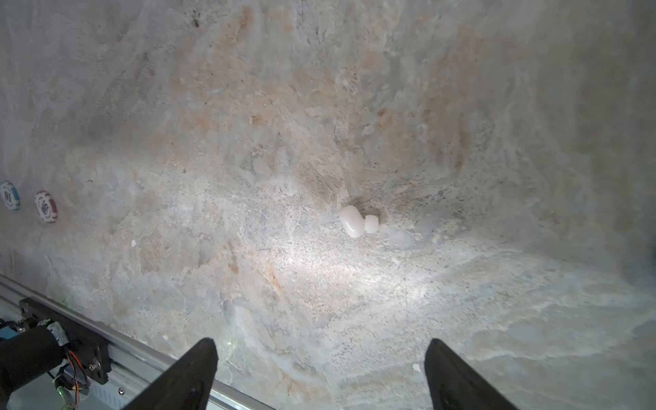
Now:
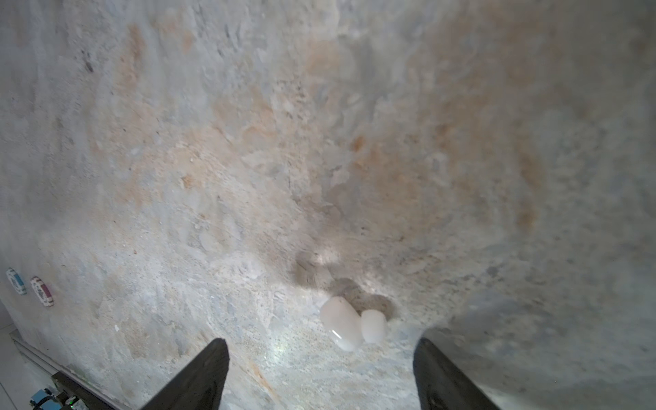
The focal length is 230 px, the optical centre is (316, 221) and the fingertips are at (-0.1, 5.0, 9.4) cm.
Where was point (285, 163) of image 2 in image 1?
[335, 117]
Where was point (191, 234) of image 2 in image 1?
[246, 159]
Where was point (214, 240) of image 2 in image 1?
[265, 165]
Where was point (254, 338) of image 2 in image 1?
[277, 244]
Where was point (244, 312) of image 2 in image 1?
[274, 222]
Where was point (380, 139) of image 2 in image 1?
[395, 111]
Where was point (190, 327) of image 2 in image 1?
[219, 238]
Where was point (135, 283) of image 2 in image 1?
[173, 199]
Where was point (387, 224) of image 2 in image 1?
[390, 162]
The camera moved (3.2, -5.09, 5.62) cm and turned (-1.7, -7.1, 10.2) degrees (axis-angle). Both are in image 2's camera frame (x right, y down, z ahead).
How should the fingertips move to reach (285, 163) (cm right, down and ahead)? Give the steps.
Match in image 1: (335, 117)
Lens distortion: small, but non-square pixels can throw off triangulation
Estimated depth ≈ 9.6 cm
Right of the camera ≈ -1.3 cm
Down from the camera ≈ -2.2 cm
Offset = (right, down, depth) − fingertips = (-1.3, -2.2, 9.6) − (-0.1, 5.0, 9.4) = (-1.2, -7.2, 0.2) cm
Would closing now pinch that exact spot? no
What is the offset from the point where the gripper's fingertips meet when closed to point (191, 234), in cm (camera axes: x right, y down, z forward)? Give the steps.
Match in image 1: (246, 159)
Lens distortion: small
Without the rotation = (246, 159) rotated by (1.7, 7.1, -10.2) degrees = (266, 164)
Shift in x = 266 − 191 = 75 px
Pixels from centre = 266 − 316 = -50 px
Depth = (focal length × move right − pixels from centre × move ahead) ÷ shift = (230 × 3.2 − (-50) × 5.62) ÷ 75 = (736 − (-281)) ÷ 75 = 1017 ÷ 75 = 13.6 cm
Right of the camera = (x − centre x) × depth ÷ focal length = (191 − 316) × 13.6 ÷ 230 = -7.4 cm
Down from the camera = (y − centre y) × depth ÷ focal length = (234 − 221) × 13.6 ÷ 230 = 0.8 cm
Offset = (right, down, depth) − fingertips = (-7.4, 0.8, 13.6) − (-0.1, 5.0, 9.4) = (-7.3, -4.2, 4.2) cm
Would closing now pinch that exact spot? no
